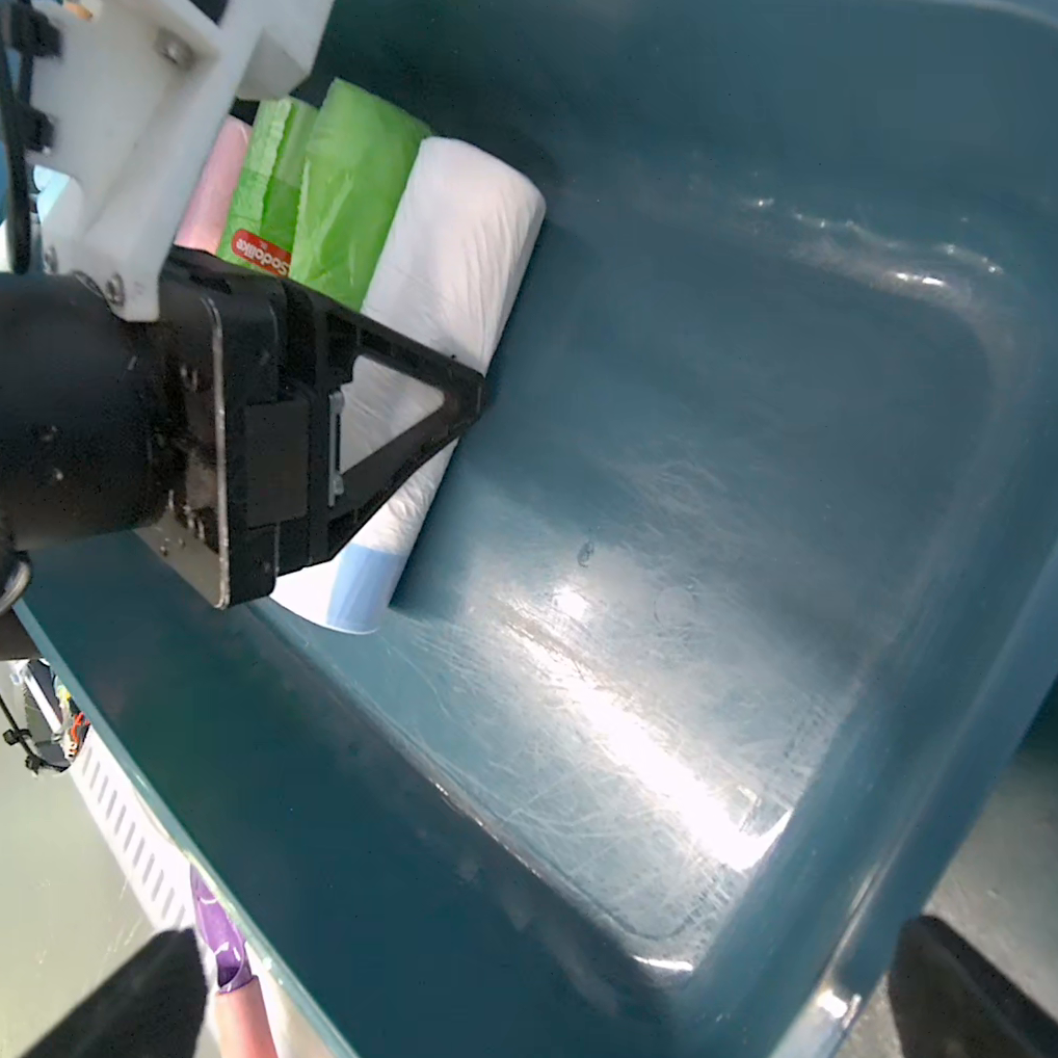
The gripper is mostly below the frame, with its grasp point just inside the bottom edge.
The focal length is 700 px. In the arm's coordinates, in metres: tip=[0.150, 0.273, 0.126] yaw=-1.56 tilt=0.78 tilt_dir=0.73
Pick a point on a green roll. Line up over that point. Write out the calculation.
Green roll: pixel (368, 138)
Going straight down, the gripper lands at: (766, 820)
Gap right in the picture ≈ -0.111 m
Gap up in the picture ≈ 0.199 m
Picture right, in the arm's axes = (cos(yaw), sin(yaw)) = (cos(-1.56), sin(-1.56)) = (0.011, -1.000)
Picture up, in the arm's axes = (-sin(yaw), cos(yaw)) = (1.000, 0.011)
Move = gap right · picture right + gap up · picture up = -0.111 · (0.011, -1.000) + 0.199 · (1.000, 0.011) = (0.198, 0.113) m
New position = tip + move = (0.150, 0.273) + (0.198, 0.113) = (0.348, 0.386) m
Distance to move = √(0.198² + 0.113²) = 0.228 m
Lined up before the move (within 0.02 m)? 0.228 ≥ 0.02, so no
